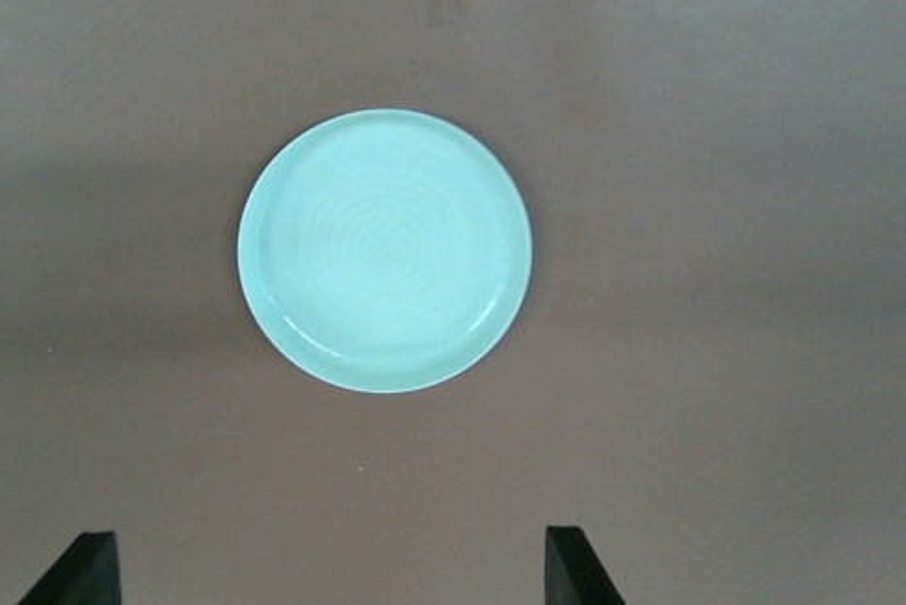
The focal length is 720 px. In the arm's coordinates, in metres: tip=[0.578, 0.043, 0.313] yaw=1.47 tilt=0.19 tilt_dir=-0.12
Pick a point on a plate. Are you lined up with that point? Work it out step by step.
Plate: pixel (386, 239)
Where the gripper would land: (367, 235)
Offset right in the image ≈ 0.012 m
Offset up in the image ≈ -0.003 m
Image right, in the arm's axes = (cos(yaw), sin(yaw)) = (cos(1.47), sin(1.47)) = (0.101, 0.995)
Image up, in the arm's axes = (-sin(yaw), cos(yaw)) = (-0.995, 0.101)
Move = offset right * image right + offset up * image up = 0.012 * (0.101, 0.995) + (-0.003) * (-0.995, 0.101) = (0.004, 0.012) m
New position = tip + move = (0.578, 0.043) + (0.004, 0.012) = (0.582, 0.055) m
Length of the move = sqrt(0.004^2 + 0.012^2) = 0.013 m
Lined up (within 0.02 m)? 0.013 < 0.02, so yes
